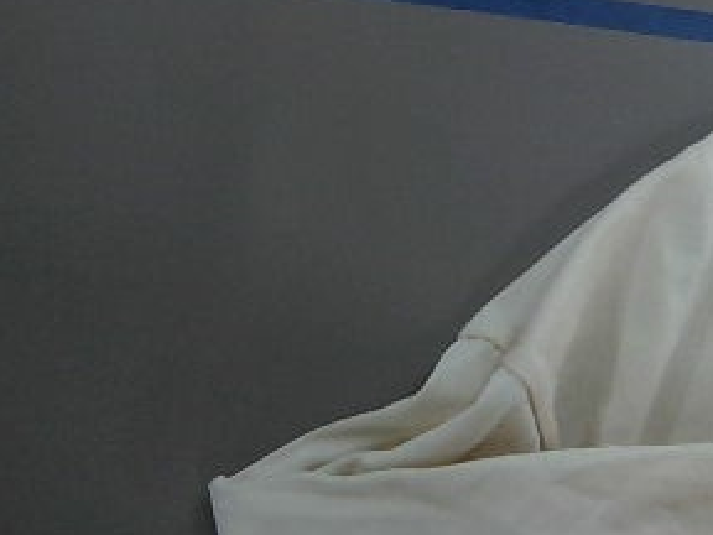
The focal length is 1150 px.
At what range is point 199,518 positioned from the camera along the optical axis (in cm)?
32.3

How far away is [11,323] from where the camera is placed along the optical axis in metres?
0.33

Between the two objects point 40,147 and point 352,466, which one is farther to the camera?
point 40,147

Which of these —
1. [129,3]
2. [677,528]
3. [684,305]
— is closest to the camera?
[677,528]

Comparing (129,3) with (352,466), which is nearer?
(352,466)

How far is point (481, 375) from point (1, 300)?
13.3 centimetres

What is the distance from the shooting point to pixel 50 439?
1.075ft

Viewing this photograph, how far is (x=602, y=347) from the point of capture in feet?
1.07

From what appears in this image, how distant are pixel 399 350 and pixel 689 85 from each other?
0.12 m

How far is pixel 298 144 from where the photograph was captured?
0.34m

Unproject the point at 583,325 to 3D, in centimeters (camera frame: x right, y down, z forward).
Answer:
(6.5, 1.7, 32.8)

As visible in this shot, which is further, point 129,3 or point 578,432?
point 129,3

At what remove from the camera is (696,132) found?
0.34 metres

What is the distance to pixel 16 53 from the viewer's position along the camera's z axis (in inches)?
13.66

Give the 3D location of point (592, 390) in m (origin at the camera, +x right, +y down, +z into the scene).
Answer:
(0.066, 0.035, 0.324)

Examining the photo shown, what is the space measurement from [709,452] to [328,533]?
0.340 ft

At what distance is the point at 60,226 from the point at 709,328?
18.5 centimetres

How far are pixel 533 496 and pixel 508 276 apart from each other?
0.06 meters

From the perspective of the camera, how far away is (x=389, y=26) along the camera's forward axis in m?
0.35

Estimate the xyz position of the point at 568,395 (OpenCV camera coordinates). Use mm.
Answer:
(59, 36, 324)

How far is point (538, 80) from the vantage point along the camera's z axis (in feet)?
1.13

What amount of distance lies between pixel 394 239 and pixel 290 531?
0.08 meters

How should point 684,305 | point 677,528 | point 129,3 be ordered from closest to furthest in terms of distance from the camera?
point 677,528
point 684,305
point 129,3
